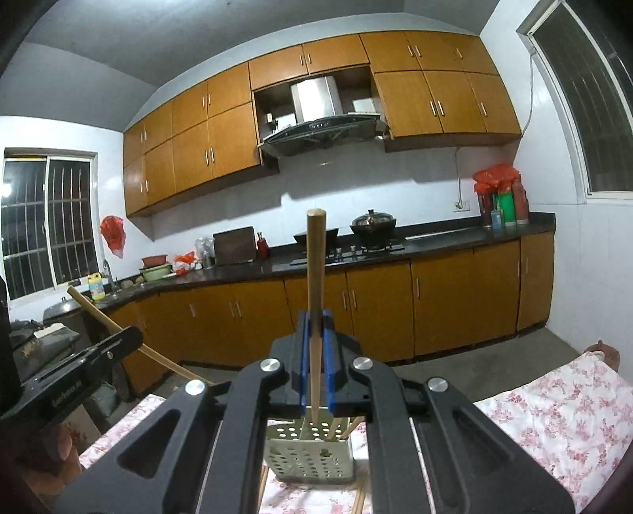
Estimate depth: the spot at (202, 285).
approx. 160.8 centimeters
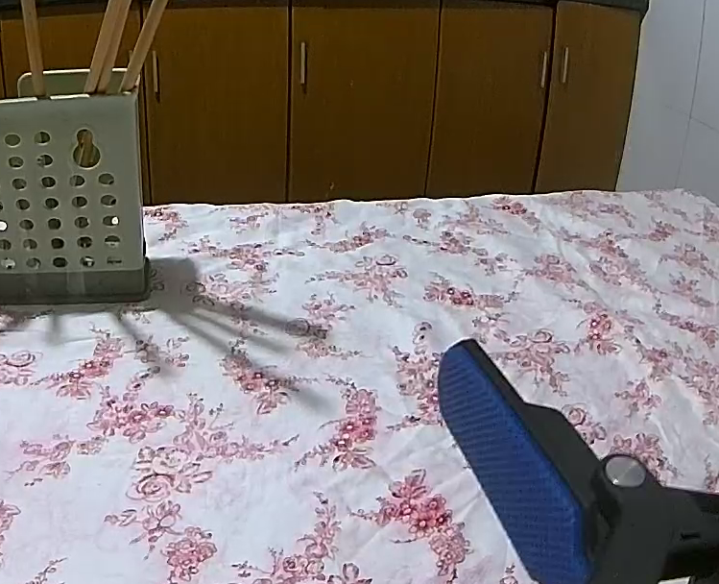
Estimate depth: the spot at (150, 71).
approx. 135.3 centimeters
